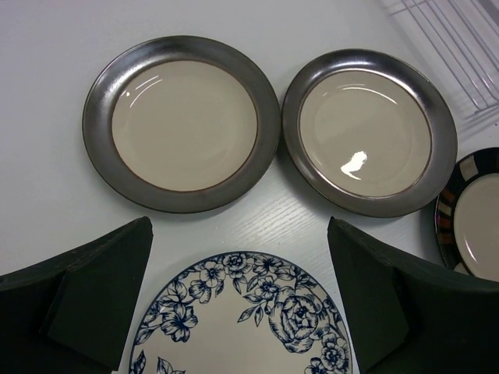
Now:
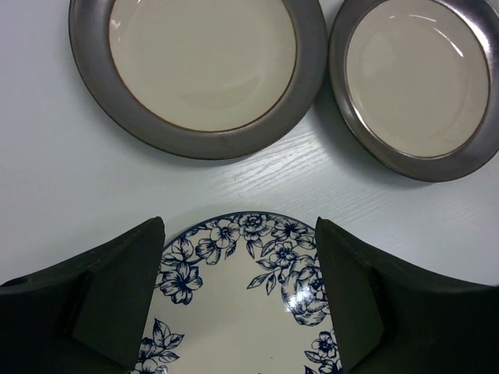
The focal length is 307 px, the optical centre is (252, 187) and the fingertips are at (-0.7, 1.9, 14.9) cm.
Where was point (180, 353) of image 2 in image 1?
out of view
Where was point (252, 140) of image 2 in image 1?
[226, 194]
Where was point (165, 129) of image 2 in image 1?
[156, 193]
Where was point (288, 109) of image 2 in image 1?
[254, 166]
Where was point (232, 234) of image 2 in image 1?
[219, 274]
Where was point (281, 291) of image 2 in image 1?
[269, 322]
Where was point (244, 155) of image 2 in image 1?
[221, 206]
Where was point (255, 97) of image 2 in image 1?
[227, 161]
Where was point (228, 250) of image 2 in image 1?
[218, 289]
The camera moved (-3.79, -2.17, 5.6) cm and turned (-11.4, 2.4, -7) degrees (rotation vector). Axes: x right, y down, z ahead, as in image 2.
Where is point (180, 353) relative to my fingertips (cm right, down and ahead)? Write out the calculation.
Same point in image 1: out of view, so can't triangulate
Estimated depth ~ 26.7 cm
Right of the camera ~ -6.3 cm
Down from the camera ~ 14.7 cm
Offset = (right, down, depth) - fingertips = (-6.3, 14.7, 26.7) - (-0.7, 1.9, 14.9) = (-5.6, 12.8, 11.8) cm
Between the fingers? no
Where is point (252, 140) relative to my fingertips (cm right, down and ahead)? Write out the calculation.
Same point in image 1: (226, 194)
Lens distortion: small
With the camera's turn undone = (226, 194) rotated by (11.4, -2.4, 7) degrees = (216, 128)
Disparity in x = 216 - 252 = -36 px
Pixels from centre = 216 - 252 = -36 px
Depth = (focal length * move right - pixels from centre * move ahead) / disparity = (307 * (-3.79) - (-36) * 5.6) / (-36) = (-1163.53 - (-201.6)) / (-36) = -961.93 / (-36) = 26.7 cm
Right of the camera = (x - centre x) * depth / focal length = (252 - 252) * 26.7 / 307 = 0.0 cm
Down from the camera = (y - centre y) * depth / focal length = (140 - 187) * 26.7 / 307 = -4.1 cm
Offset = (right, down, depth) - fingertips = (0.0, -4.1, 26.7) - (-0.7, 1.9, 14.9) = (0.7, -6.0, 11.8) cm
Between the fingers? no
